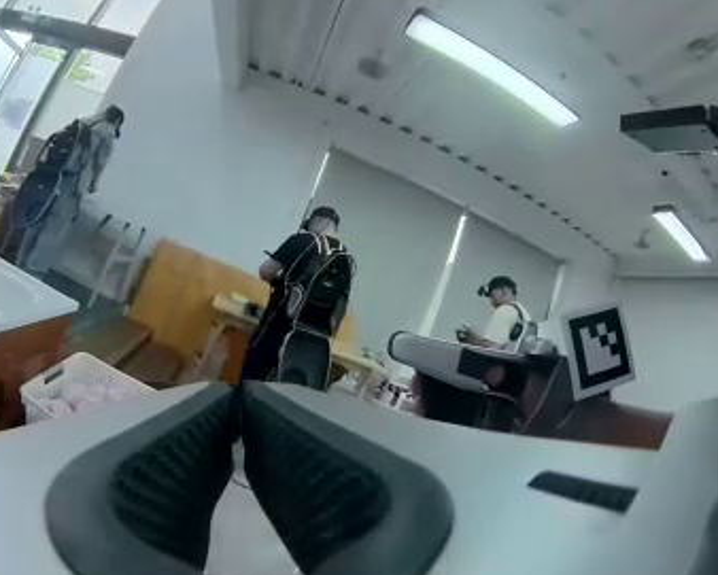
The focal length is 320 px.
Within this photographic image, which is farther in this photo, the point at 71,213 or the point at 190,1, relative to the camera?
the point at 190,1

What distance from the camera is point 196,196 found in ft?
8.93

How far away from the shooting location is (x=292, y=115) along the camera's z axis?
9.821ft

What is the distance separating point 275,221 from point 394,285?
56.06 inches

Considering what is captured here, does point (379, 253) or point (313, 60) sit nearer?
point (313, 60)

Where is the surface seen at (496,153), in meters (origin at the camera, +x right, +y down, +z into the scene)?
(1.527, -1.340, 3.342)

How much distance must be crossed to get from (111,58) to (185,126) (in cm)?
166.1

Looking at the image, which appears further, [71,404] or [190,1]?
[190,1]

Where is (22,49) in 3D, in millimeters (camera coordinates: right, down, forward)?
(-4331, -3149, 1927)

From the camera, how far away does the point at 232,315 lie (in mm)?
2252

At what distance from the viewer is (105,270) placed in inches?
91.74

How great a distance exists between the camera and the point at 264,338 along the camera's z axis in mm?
1879

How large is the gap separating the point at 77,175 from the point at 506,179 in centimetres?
439.2

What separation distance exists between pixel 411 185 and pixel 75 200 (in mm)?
3298

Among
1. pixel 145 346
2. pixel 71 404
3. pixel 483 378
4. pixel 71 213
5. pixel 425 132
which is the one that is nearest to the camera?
pixel 483 378

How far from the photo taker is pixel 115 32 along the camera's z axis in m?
2.35

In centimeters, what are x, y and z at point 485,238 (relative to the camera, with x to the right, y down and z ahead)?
(151.4, -53.5, 393.9)

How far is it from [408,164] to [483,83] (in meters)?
1.24

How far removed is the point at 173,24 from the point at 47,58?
1.95m

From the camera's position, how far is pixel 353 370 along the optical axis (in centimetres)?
255.8

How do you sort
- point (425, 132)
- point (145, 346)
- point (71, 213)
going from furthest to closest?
point (425, 132), point (145, 346), point (71, 213)

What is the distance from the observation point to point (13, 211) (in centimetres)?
131.1

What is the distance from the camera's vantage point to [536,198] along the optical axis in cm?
400.7
